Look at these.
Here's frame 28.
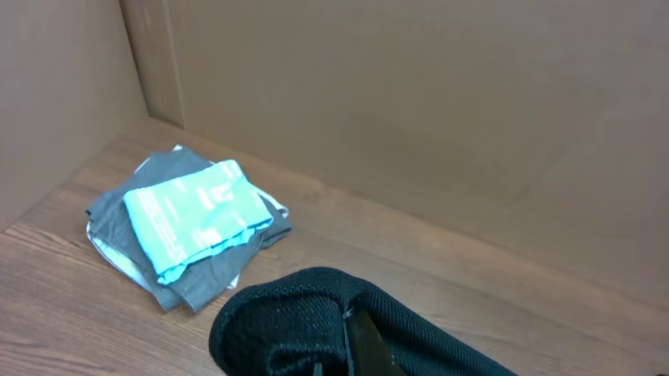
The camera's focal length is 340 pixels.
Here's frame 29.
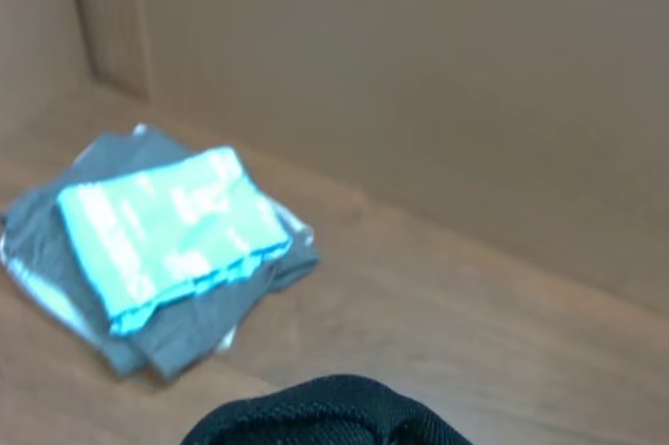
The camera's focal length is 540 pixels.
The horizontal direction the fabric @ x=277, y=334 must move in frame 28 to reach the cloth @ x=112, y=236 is left.
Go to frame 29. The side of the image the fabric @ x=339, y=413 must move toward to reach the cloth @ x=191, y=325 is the left.
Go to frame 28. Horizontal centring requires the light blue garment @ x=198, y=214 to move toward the right.
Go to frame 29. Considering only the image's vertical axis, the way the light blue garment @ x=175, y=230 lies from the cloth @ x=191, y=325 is up.
